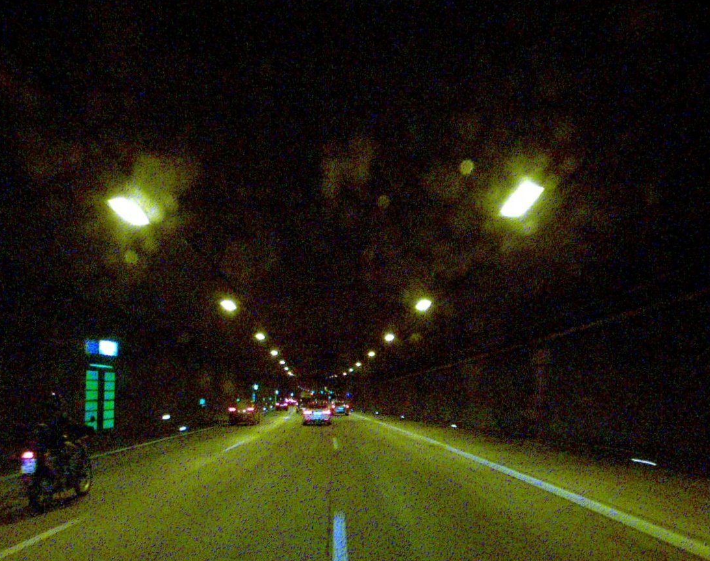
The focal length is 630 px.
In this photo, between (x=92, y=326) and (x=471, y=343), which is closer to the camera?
(x=92, y=326)

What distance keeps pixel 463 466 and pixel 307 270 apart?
269 inches

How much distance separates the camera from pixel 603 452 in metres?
15.2

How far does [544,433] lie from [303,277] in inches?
411

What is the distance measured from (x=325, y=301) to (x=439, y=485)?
12.6 meters

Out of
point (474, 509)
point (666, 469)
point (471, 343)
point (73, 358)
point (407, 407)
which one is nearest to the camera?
point (474, 509)

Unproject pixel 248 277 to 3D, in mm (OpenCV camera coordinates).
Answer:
(-3114, -58, 18588)

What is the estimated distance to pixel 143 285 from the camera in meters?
20.3

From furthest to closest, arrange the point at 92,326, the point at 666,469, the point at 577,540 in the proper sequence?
the point at 92,326
the point at 666,469
the point at 577,540

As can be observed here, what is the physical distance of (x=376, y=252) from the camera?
1527 cm

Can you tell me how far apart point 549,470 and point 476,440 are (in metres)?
9.80

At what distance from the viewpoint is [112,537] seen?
6.83m

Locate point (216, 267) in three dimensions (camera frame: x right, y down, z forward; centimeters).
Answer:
(-373, -32, 1717)

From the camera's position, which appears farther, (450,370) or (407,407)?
(407,407)

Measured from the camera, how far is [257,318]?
27.1m

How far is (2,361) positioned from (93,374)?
23.4 ft

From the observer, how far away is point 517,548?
586 cm

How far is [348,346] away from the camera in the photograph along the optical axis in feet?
134

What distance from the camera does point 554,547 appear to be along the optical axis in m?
6.00

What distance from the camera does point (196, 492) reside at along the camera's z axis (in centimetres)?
1021

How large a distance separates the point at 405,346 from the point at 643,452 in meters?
26.0

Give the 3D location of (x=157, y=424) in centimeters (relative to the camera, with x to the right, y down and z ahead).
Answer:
(-984, 701, 3043)
